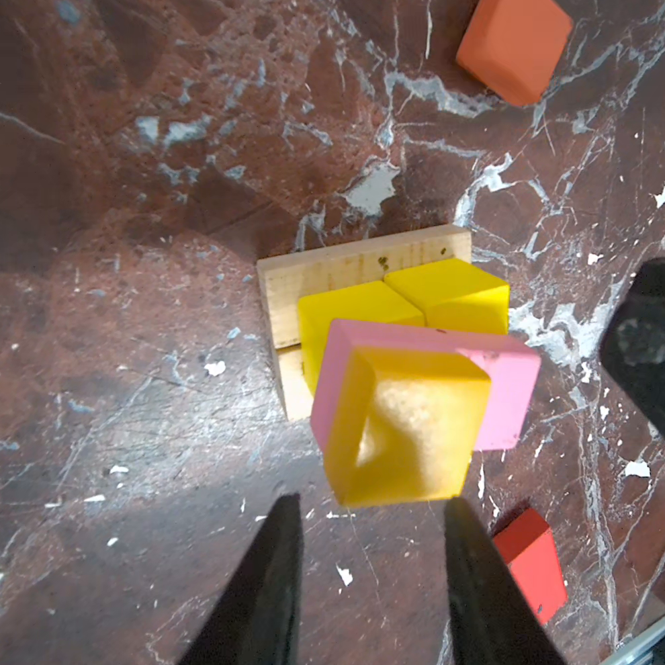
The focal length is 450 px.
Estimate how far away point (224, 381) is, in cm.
15.5
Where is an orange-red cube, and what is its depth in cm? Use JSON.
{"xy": [527, 547], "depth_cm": 22.6}
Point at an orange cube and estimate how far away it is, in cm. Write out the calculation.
Position in the image: (518, 31)
Endpoints: (474, 13), (561, 55)
Size in pixels = sqrt((561 - 474)^2 + (55 - 13)^2) = 97 px
True size: about 3.5 cm
Distance = focal length * true size / size in pixels = 450 * 3.5 / 97 = 16.2 cm
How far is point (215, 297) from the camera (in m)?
0.15
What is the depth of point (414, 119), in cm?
16.0
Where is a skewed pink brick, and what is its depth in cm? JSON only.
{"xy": [510, 362], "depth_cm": 12.4}
